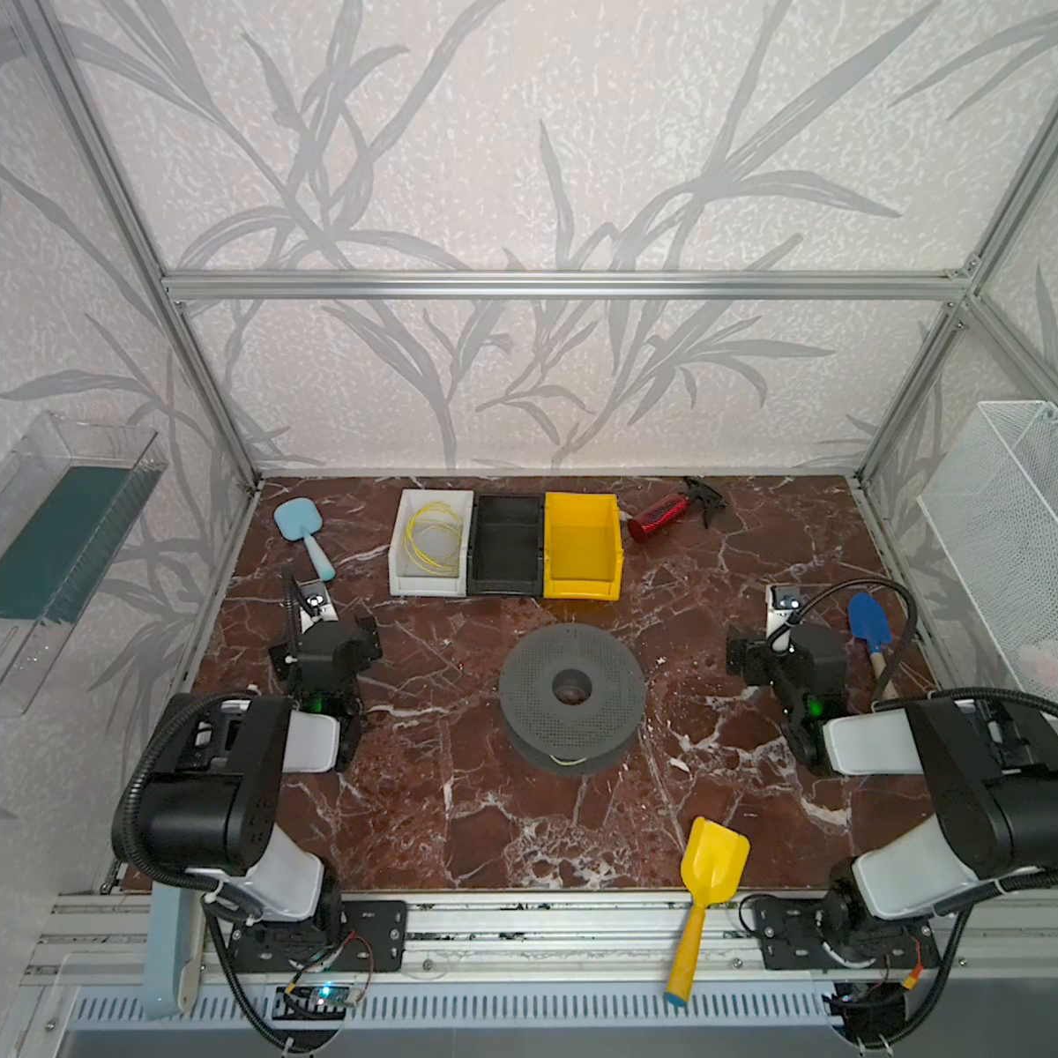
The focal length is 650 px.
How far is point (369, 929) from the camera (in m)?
0.751
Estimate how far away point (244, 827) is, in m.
0.454
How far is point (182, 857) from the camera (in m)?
0.455
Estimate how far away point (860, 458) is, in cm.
125.2
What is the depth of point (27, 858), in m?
0.739
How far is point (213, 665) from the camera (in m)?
0.989
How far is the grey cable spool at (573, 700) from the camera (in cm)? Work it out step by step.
Edges: (573, 622), (573, 777)
Physical span ≈ 21.1 cm
Span in the image = 777 - 622 = 155 px
Depth = focal length * physical span / span in the image = 650 * 21.1 / 155 = 88.5 cm
